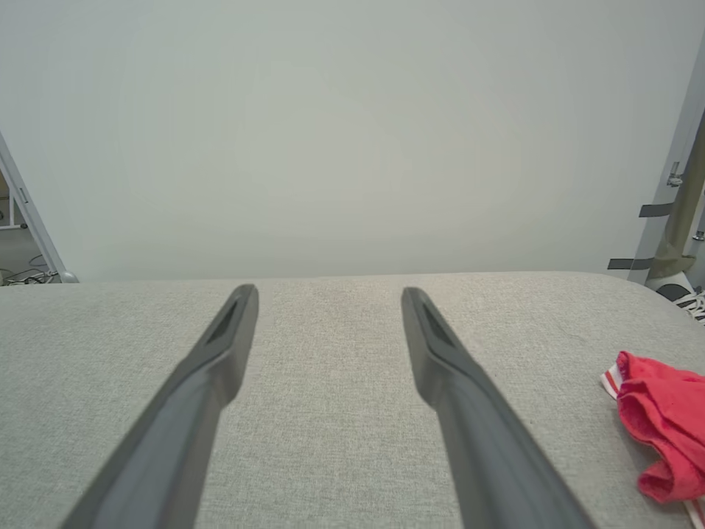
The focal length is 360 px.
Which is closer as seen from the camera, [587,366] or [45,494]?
[45,494]

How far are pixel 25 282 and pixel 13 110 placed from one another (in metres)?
1.08

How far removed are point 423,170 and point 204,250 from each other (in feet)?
1.50

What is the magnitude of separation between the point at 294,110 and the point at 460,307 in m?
0.40

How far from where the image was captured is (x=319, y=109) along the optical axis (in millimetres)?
568

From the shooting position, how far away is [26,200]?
72.9 cm

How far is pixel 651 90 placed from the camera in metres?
0.51

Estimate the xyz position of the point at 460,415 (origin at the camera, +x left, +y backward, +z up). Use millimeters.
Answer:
(-21, -72, -29)

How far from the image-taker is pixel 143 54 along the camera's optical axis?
551 millimetres

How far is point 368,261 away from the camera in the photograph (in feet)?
2.26

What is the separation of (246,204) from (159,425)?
2.100 feet

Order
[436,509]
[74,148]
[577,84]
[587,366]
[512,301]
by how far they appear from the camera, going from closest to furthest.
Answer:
[436,509] < [587,366] < [512,301] < [577,84] < [74,148]

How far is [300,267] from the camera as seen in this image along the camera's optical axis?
2.346 ft

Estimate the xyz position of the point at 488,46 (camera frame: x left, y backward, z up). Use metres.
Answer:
(-0.184, -0.504, 0.297)

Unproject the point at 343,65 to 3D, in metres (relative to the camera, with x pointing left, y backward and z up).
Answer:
(0.014, -0.534, 0.295)

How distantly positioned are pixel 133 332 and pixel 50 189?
1.911 ft

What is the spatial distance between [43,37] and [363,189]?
2.006 ft

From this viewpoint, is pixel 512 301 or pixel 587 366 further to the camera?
pixel 512 301

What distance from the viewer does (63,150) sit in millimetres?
656

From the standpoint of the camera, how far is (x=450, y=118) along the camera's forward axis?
0.55 meters

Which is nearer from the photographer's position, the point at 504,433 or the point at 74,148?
the point at 504,433

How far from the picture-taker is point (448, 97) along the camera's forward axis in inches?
21.31

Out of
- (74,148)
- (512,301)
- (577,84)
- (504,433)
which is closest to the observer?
(504,433)
